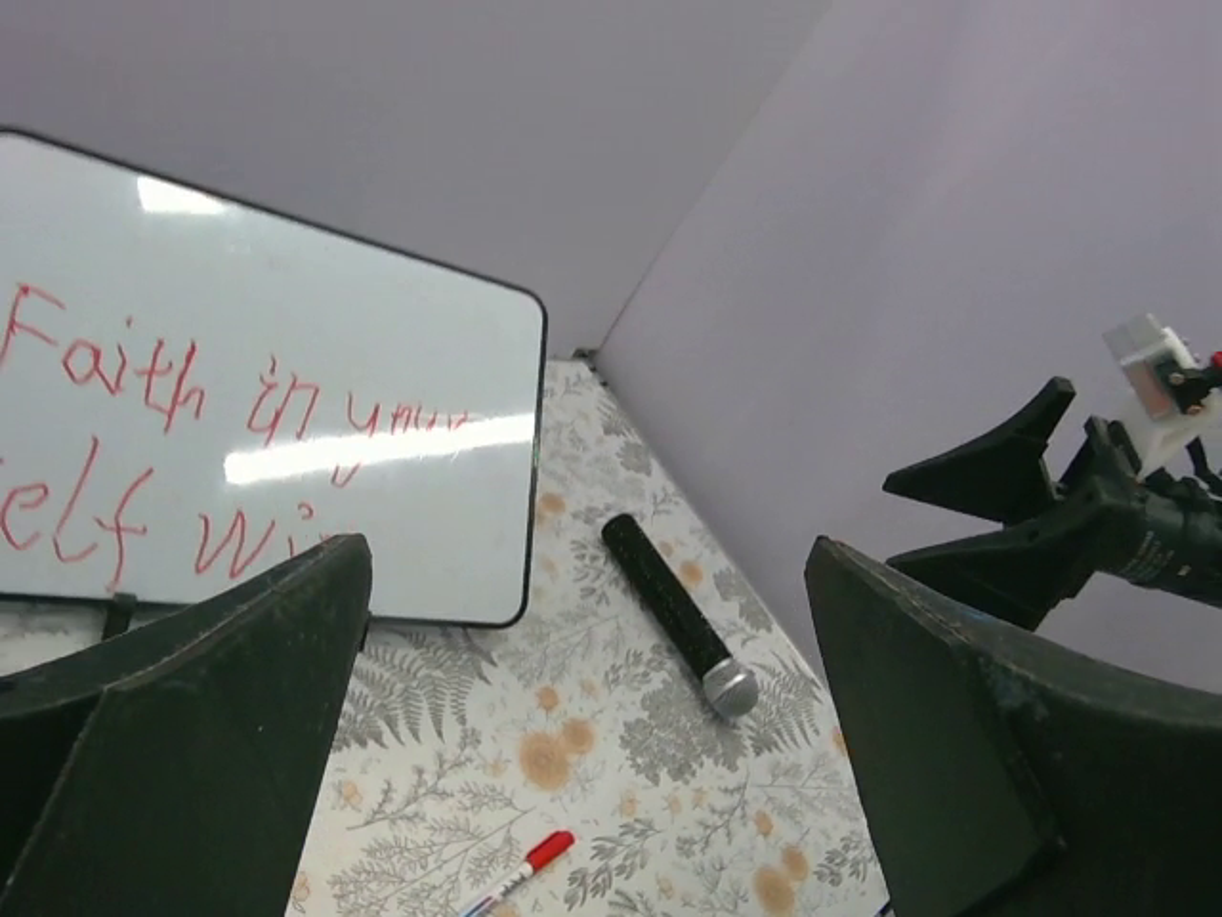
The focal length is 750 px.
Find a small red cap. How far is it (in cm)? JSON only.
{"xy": [562, 839], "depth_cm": 53.5}
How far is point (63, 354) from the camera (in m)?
0.473
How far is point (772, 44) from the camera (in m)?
0.828
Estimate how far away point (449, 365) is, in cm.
61.9
